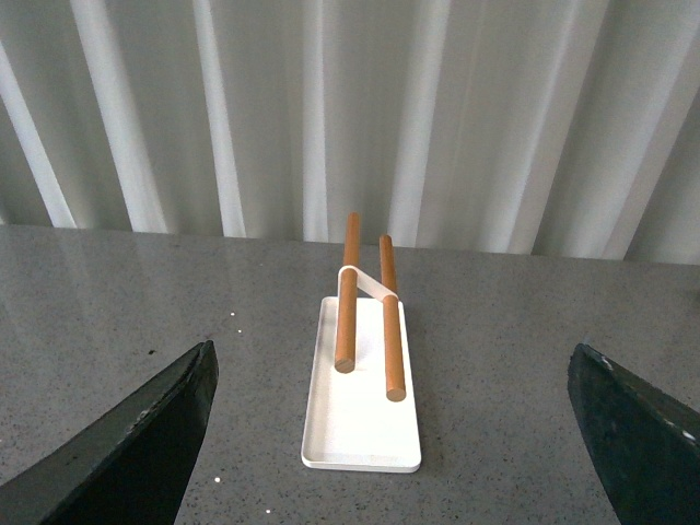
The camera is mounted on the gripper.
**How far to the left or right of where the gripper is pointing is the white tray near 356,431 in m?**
Left: 0.003 m

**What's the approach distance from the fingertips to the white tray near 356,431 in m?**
0.196 m

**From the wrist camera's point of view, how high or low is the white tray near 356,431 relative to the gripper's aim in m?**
Down: 0.262 m

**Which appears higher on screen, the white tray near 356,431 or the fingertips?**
The fingertips

